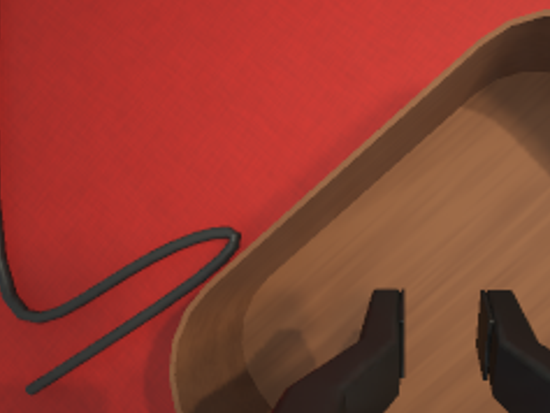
Pick the farther one: the surface at 8,272 or the surface at 388,186.
=> The surface at 8,272
Estimate the distance from the camera to the surface at 483,110.
=> 0.166 m
So how far away from us is the surface at 381,117 in this picture?
=> 0.190 m
Camera-to-surface at 265,124 range?
=> 0.216 m
